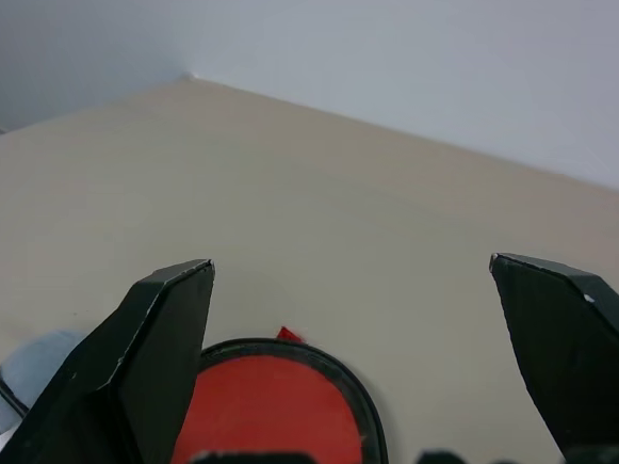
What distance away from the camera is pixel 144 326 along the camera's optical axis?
0.216 feet

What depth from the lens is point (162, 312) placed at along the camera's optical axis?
0.232 ft

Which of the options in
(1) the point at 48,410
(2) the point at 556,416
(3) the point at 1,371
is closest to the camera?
(1) the point at 48,410

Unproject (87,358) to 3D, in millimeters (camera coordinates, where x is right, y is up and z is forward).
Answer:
(-32, -19, 61)

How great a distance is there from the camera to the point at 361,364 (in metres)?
0.310

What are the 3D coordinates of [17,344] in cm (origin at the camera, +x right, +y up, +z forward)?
(-22.3, -8.6, 31.6)

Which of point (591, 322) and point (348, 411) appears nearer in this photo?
point (591, 322)

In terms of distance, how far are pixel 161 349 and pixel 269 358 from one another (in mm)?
246

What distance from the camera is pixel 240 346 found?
313 mm

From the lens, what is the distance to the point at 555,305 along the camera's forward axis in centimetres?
7.8

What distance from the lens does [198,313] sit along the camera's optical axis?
0.091m

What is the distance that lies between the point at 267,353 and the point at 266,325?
3.2 cm

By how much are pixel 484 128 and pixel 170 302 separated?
634mm

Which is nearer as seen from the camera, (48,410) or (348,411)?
(48,410)

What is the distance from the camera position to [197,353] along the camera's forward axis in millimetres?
90

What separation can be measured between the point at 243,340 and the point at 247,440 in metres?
0.073

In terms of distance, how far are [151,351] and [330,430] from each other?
22.8 centimetres

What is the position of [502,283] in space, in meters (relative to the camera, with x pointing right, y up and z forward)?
(0.045, -0.012, 0.098)

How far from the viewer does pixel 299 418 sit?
0.271 m

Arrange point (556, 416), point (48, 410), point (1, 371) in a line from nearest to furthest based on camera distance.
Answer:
point (48, 410) → point (556, 416) → point (1, 371)

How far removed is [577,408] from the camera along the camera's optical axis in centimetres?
7.2
